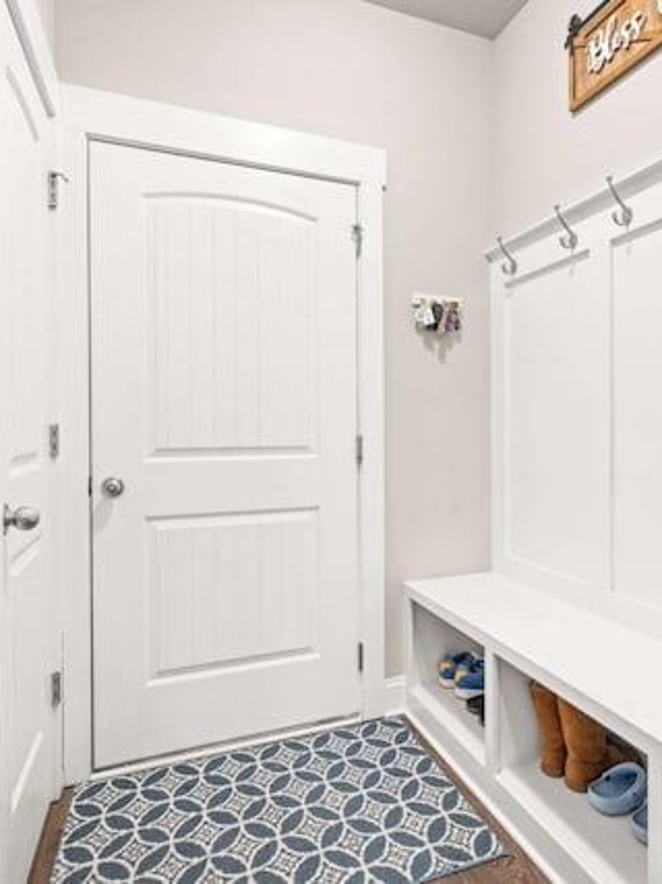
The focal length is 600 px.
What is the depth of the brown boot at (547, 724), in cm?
164.3
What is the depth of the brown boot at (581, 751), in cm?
156.8
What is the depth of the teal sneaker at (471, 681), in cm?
202.3
